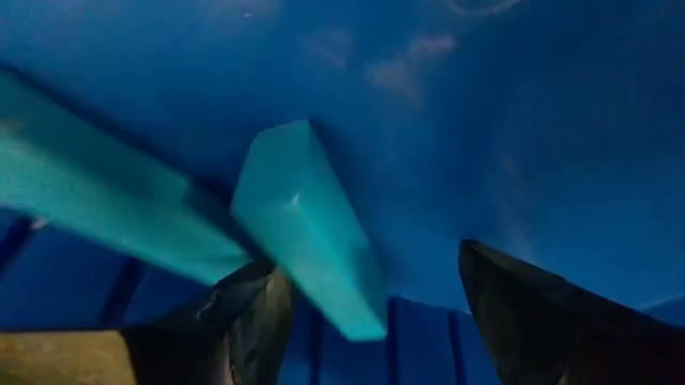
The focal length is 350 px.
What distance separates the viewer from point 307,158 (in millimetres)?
75

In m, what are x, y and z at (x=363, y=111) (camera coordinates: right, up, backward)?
(0.004, 0.020, -0.081)

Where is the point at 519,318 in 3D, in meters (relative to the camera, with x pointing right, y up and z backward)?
(0.037, -0.027, -0.074)

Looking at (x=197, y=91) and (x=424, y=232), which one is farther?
(x=424, y=232)

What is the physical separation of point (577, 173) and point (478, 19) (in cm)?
5.3

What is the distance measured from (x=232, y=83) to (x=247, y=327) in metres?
0.052

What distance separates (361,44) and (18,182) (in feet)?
0.249

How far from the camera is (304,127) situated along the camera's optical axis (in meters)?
0.081

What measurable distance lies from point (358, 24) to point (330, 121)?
23mm

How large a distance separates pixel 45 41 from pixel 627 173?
0.143 metres

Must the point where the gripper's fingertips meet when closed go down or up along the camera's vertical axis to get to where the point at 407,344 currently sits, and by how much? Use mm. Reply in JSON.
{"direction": "down", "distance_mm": 37}

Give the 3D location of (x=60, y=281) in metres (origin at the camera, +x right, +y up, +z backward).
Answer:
(-0.078, -0.024, -0.093)

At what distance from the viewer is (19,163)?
68 mm

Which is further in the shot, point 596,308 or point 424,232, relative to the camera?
point 424,232

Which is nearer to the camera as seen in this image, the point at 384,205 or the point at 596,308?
the point at 596,308

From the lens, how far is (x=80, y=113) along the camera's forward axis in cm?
8.2

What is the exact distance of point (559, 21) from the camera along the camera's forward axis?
0.068 meters

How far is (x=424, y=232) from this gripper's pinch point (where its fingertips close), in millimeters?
15

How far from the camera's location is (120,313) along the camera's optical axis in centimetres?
9.5

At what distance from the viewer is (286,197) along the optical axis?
0.068 m

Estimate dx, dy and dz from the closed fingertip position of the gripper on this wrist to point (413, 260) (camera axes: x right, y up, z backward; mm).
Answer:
(12, -4, -11)

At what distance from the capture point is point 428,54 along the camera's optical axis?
0.237 ft

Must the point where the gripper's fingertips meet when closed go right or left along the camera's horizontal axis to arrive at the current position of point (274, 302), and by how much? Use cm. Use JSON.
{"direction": "left", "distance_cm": 2.8}

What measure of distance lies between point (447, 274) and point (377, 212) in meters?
0.042

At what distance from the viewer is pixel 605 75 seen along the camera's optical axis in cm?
7.5
